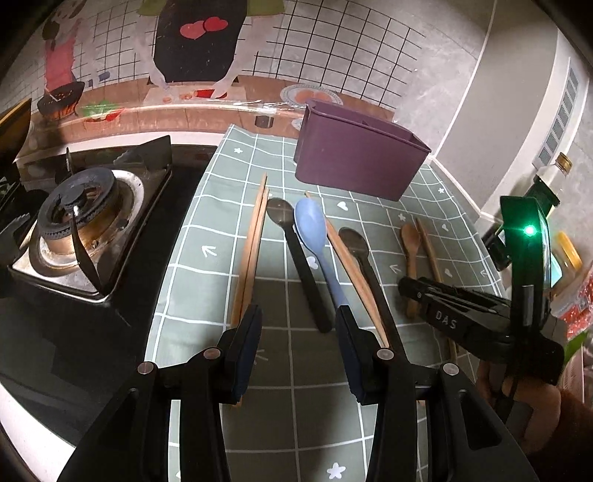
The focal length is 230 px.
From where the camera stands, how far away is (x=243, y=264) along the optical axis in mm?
197

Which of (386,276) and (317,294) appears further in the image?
(386,276)

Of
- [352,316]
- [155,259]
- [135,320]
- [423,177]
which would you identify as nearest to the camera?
[352,316]

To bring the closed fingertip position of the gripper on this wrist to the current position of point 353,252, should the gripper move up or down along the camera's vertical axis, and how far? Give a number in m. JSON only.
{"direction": "up", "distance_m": 0.033}

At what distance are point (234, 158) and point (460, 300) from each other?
1.047 feet

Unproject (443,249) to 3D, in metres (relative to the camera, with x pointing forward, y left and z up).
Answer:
(0.296, -0.223, 0.002)

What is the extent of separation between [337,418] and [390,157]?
0.309 m

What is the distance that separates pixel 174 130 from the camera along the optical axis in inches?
13.81

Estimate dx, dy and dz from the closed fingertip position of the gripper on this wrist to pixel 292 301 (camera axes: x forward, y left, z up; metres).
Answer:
(0.059, 0.004, -0.008)

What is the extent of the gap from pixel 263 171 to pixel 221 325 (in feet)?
0.754

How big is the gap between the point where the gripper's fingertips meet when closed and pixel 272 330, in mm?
49

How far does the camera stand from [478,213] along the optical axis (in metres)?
0.314

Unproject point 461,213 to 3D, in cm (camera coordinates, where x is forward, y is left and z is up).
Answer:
(34.5, -31.1, 7.0)

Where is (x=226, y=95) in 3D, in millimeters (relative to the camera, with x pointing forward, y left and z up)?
(329, 129, 283)

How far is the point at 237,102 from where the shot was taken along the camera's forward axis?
34.3 cm

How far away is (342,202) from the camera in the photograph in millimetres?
296

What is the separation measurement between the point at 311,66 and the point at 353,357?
1.390 feet

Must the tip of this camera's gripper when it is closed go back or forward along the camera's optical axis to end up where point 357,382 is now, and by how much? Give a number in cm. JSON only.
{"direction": "back", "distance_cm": 6.0}

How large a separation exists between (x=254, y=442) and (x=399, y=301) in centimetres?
18.5

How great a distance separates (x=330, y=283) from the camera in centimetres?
20.8

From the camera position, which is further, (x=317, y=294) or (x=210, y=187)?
(x=210, y=187)

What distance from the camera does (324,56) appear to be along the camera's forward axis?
28.6cm

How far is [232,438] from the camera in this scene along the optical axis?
0.106 m

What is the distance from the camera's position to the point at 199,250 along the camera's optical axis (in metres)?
0.196

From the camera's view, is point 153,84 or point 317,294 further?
point 153,84

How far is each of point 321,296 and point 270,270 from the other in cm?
5.1

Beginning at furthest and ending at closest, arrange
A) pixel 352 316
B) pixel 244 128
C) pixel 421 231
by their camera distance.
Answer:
pixel 244 128 > pixel 421 231 > pixel 352 316
